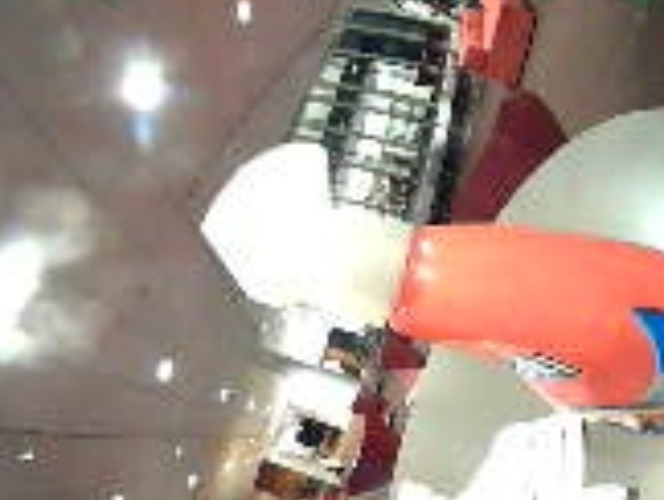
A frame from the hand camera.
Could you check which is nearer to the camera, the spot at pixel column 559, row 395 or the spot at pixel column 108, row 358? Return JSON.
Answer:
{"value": "spot at pixel column 559, row 395"}
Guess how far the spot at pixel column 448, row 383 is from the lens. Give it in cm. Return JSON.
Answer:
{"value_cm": 58}
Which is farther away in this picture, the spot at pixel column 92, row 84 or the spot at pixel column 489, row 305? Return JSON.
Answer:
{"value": "spot at pixel column 92, row 84"}
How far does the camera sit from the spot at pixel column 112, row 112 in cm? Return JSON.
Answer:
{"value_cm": 211}
